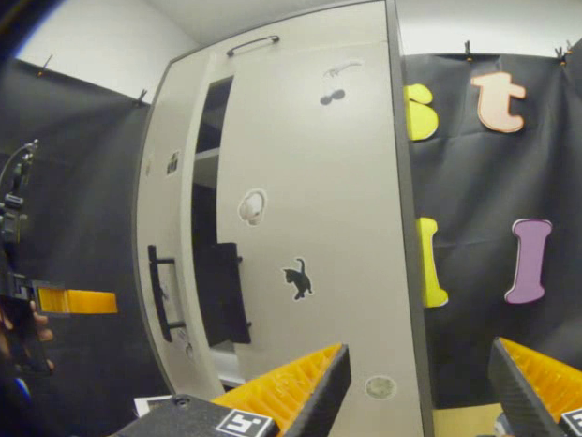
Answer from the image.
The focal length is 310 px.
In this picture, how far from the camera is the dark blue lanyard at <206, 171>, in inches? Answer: Not in view
